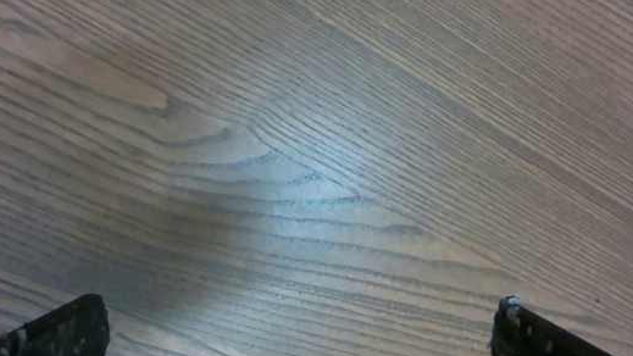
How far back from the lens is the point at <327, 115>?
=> About 25.4 cm from the camera.
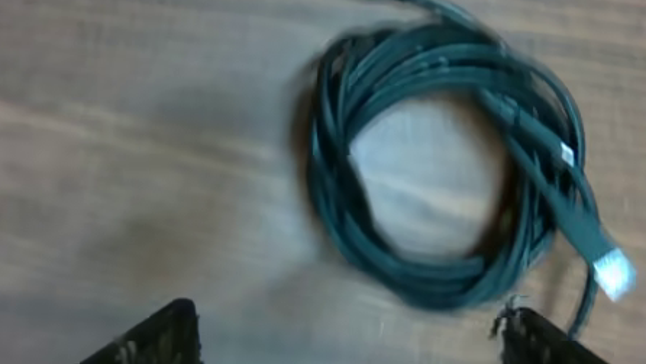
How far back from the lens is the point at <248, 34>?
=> About 19.2 cm from the camera.
